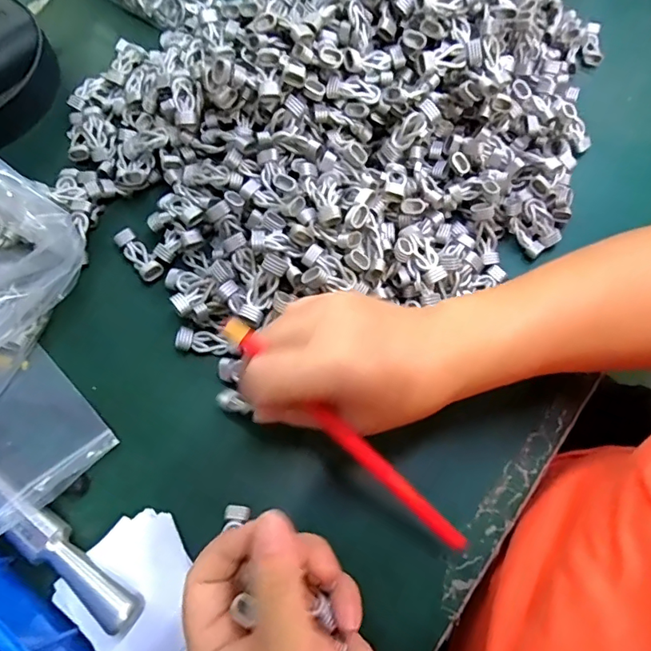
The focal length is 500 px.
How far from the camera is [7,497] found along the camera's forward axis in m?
0.28

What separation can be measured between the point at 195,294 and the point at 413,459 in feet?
0.59

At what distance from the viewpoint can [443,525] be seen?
0.865 ft

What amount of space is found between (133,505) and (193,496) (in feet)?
0.11

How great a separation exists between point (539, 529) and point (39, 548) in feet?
0.88

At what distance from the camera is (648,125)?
42.7cm

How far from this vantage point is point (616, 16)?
45.7cm

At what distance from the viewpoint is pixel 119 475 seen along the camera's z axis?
0.30m

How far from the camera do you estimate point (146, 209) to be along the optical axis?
0.38 metres

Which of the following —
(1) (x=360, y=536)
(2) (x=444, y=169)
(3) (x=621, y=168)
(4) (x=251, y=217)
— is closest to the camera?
(1) (x=360, y=536)

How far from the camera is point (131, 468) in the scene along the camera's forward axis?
0.31 m

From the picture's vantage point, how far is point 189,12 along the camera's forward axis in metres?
0.44

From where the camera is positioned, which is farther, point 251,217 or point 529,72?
point 529,72

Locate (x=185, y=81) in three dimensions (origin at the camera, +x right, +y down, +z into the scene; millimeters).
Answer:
(-99, -174, 359)

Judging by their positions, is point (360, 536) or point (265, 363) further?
point (360, 536)

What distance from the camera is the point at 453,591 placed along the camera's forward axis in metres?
0.29

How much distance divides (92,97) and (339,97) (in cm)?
20.4

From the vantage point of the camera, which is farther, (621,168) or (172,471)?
(621,168)

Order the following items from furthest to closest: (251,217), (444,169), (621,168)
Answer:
(621,168), (444,169), (251,217)

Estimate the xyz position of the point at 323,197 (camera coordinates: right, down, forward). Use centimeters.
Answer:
(-0.1, -8.3, 32.5)

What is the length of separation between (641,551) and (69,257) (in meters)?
0.34

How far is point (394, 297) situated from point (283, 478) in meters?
0.14

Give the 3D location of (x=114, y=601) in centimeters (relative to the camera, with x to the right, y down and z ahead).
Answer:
(-11.0, 14.3, 26.2)
